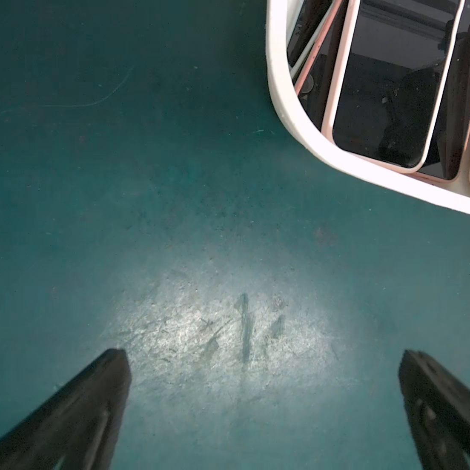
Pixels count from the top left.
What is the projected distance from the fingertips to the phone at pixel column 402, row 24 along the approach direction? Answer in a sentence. For the fingertips to be even with the phone at pixel column 402, row 24, the arm must advance 140 millimeters.
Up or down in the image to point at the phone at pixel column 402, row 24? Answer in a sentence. To aim directly at the phone at pixel column 402, row 24, the end effector must shift, in its own camera frame, up.
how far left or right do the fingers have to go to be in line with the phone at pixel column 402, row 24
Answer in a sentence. The lateral move that lines the hand up with the phone at pixel column 402, row 24 is 83 millimeters right.
